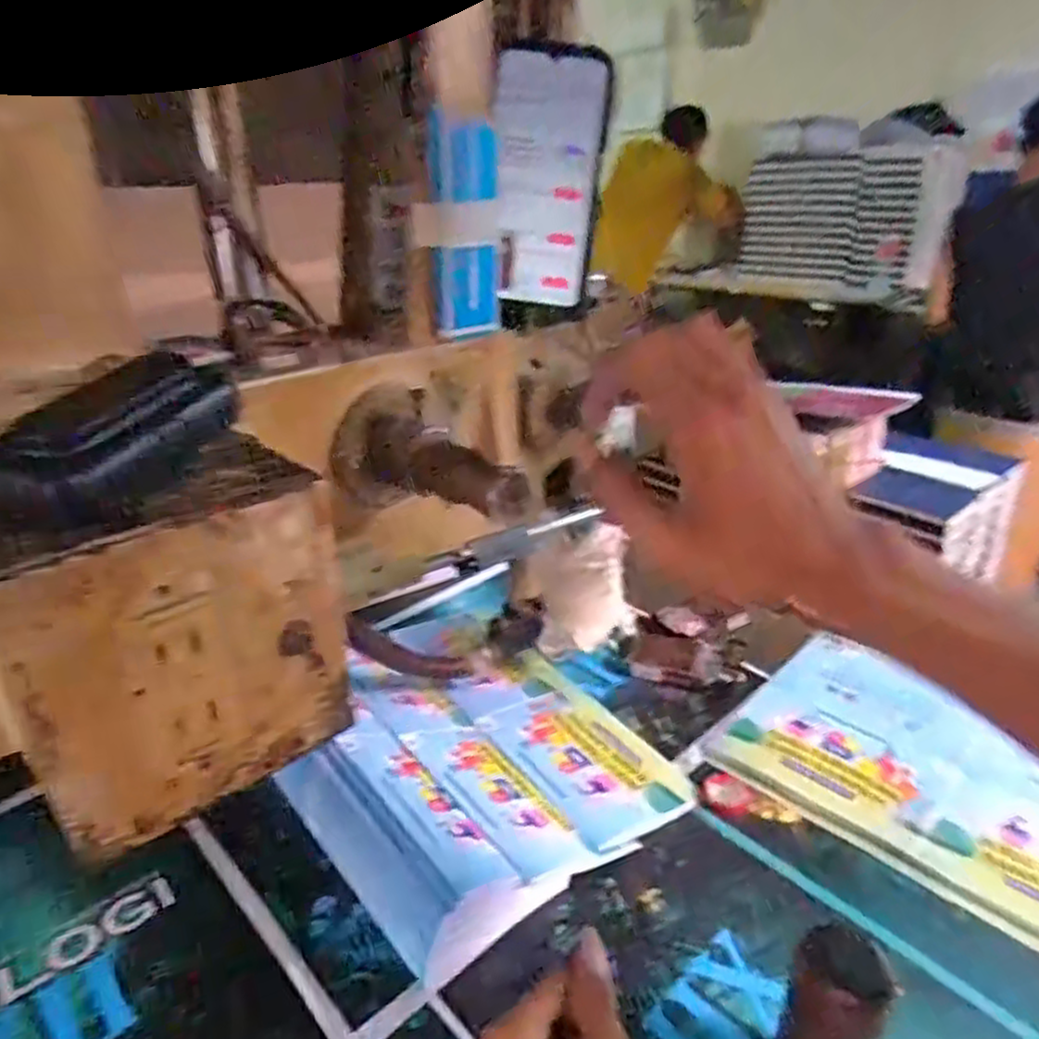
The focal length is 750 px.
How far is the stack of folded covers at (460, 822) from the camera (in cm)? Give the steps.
Opposite edges: (400, 958), (673, 763)
Actual size across the line of sight ≈ 24.6 cm
Apparent size = √((673 - 400)² + (958 - 763)²) = 335 px
Depth = focal length × actual size / apparent size = 750 × 24.6 / 335 = 55.1 cm
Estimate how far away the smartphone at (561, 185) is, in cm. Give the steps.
Opposite edges: (549, 41), (521, 328)
Actual size across the line of sight ≈ 18.9 cm
Apparent size = √((549 - 521)² + (328 - 41)²) = 288 px
Depth = focal length × actual size / apparent size = 750 × 18.9 / 288 = 49.2 cm
